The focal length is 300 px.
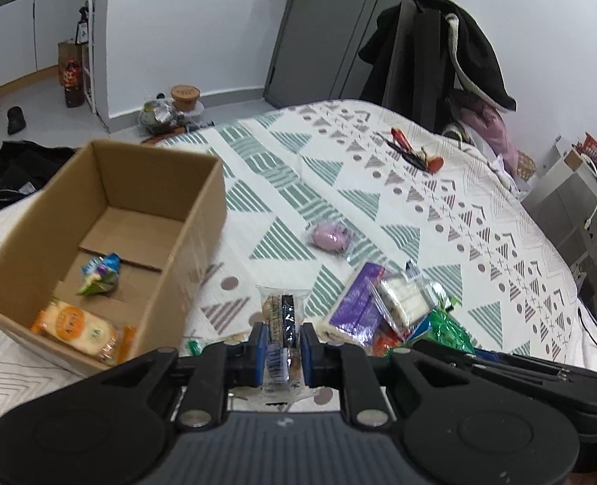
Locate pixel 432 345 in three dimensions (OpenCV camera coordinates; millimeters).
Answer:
(84, 62, 166)

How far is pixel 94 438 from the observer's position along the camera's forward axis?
42 millimetres

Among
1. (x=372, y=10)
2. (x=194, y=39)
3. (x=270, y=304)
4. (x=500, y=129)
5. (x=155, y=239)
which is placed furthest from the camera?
(x=194, y=39)

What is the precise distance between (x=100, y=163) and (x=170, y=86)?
123.0cm

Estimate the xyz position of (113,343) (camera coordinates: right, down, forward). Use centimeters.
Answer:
(-15.2, 8.2, 20.6)

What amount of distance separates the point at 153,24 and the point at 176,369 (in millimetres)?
1404

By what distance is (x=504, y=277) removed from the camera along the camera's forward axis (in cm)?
41.6

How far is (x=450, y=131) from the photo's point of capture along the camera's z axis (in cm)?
76.1

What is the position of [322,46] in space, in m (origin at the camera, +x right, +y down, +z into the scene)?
(0.133, -0.987, 1.285)

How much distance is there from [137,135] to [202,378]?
1398mm

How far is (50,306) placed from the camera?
7.96 inches

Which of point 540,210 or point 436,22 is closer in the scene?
point 436,22

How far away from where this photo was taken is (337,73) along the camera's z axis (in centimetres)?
130.9

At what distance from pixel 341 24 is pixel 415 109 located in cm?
80.3

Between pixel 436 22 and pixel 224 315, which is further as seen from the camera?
pixel 436 22

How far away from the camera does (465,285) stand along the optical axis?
1.248 feet

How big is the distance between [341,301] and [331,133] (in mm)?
378

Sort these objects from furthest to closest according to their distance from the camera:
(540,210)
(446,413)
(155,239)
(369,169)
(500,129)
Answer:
1. (500,129)
2. (540,210)
3. (369,169)
4. (155,239)
5. (446,413)

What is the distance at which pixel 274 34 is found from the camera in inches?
54.77

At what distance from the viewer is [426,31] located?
0.58m

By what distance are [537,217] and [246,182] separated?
2.525 ft

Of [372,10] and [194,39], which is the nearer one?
[372,10]

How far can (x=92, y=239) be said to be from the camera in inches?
11.06
